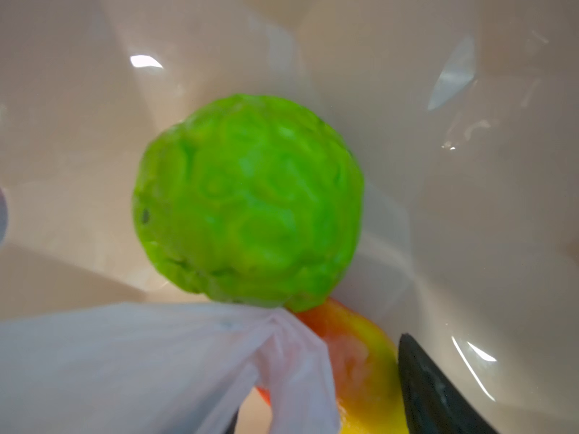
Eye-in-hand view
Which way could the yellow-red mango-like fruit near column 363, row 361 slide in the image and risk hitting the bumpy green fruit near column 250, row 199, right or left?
left

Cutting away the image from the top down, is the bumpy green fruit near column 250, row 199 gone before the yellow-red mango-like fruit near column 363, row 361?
yes

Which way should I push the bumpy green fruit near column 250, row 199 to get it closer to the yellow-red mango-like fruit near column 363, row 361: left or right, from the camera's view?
right

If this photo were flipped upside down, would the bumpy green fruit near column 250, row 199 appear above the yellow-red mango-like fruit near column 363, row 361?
no

